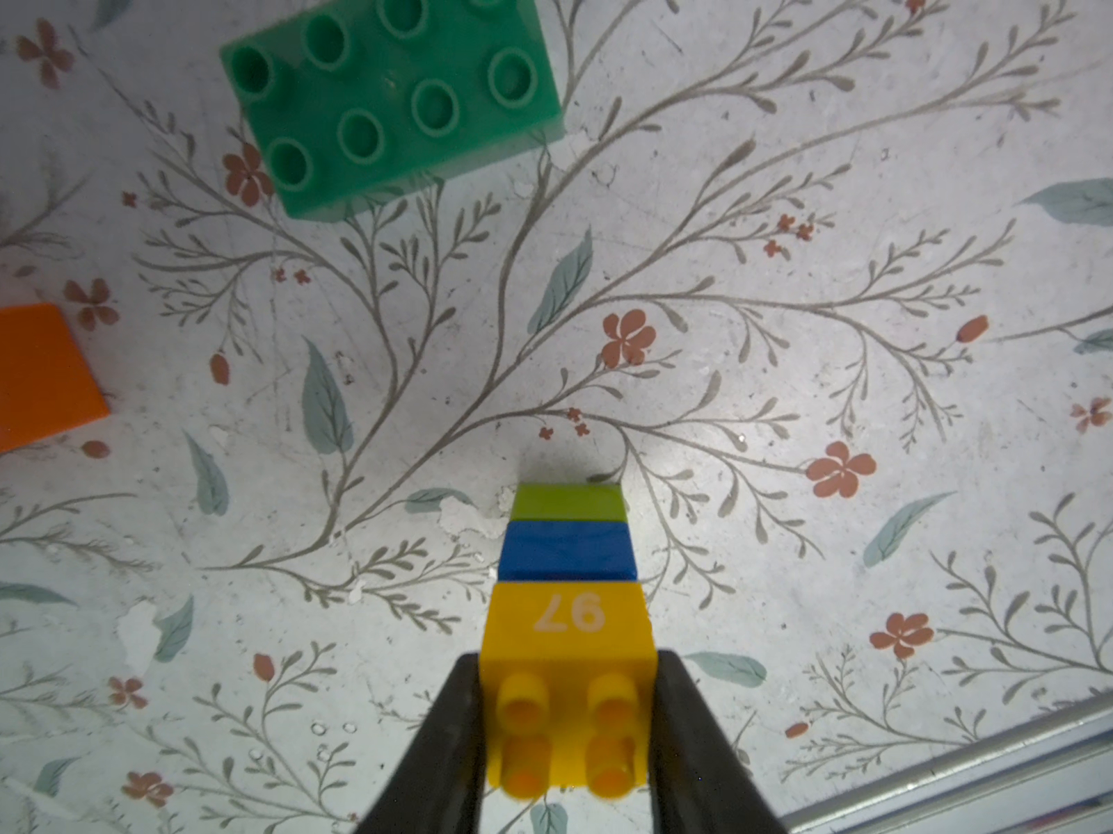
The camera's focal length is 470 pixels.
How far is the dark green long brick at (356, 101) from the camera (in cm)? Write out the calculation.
True size: about 5.9 cm
Edges: (255, 139), (542, 33)
Apparent size = sqrt((542 - 255)^2 + (139 - 33)^2) = 306 px
Distance from the camera = focal length * true size / apparent size = 470 * 5.9 / 306 = 9.1 cm
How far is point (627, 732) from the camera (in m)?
0.078
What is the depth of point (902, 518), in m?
0.138
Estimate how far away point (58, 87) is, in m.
0.109
